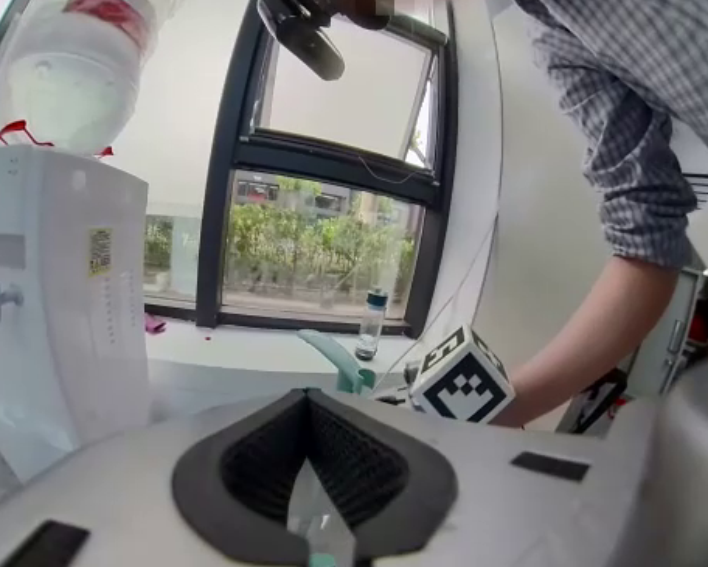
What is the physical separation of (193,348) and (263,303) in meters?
0.369

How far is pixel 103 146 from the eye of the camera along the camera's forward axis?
0.710 feet

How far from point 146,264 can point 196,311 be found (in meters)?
0.315

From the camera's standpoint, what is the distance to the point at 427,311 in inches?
42.60

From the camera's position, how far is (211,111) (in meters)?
0.651

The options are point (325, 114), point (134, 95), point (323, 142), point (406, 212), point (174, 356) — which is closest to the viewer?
point (134, 95)

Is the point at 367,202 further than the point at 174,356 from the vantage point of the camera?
Yes

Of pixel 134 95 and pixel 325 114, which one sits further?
pixel 325 114

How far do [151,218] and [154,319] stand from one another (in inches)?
15.62

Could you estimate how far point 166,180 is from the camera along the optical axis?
654mm

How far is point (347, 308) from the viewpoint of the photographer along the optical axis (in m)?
1.077

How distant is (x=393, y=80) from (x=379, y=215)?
67.7 cm

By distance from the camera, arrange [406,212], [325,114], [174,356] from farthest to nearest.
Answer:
[406,212] → [325,114] → [174,356]

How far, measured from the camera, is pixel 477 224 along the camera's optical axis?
861mm

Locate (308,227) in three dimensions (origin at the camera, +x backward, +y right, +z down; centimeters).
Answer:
(-92.2, -18.1, -22.9)

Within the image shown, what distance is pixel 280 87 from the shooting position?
2.539ft

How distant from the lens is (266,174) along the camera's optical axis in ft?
2.650

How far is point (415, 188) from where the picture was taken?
0.960m

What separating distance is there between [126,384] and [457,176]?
1.285 metres

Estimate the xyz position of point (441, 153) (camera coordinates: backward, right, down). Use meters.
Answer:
(-0.965, 0.407, -0.568)

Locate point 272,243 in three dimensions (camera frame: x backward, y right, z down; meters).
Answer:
(-0.881, -0.320, -0.163)

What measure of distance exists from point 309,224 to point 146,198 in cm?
63.8

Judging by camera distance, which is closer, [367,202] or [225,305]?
[225,305]
